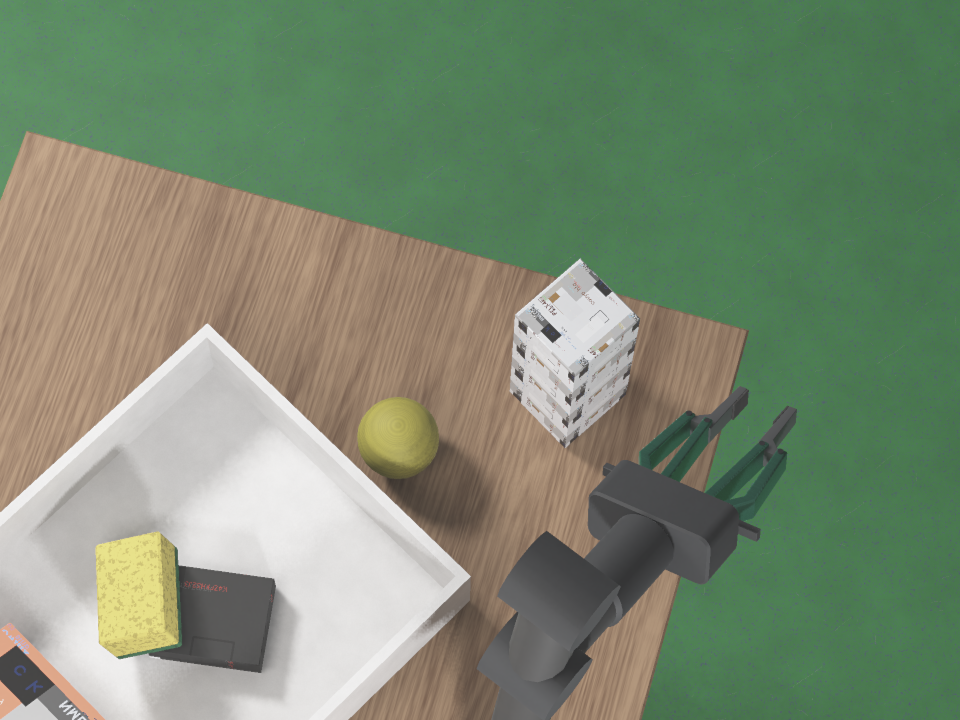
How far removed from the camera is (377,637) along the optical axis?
2.28 meters

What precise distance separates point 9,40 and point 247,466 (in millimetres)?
1014

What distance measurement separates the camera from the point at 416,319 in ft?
7.80

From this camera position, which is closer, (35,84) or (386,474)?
(386,474)

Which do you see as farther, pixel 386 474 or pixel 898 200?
pixel 898 200

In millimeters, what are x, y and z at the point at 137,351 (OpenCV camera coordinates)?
(-286, -7, 2364)

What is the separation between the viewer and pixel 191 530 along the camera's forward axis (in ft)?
7.58

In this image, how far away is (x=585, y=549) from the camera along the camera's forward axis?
2.31 meters

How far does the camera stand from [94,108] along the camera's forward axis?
314.9 cm

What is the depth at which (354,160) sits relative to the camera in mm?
3132

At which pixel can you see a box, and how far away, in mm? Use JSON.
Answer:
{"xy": [222, 619], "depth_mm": 2259}

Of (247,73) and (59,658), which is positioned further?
(247,73)

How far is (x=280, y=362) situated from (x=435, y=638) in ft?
0.88

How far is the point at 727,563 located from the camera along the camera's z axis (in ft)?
9.79

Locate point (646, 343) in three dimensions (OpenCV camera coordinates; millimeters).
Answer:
(139, -14, 2373)

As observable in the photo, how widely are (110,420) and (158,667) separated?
7.94 inches

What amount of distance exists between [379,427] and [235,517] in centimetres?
14.5

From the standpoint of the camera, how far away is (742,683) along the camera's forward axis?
9.648 ft
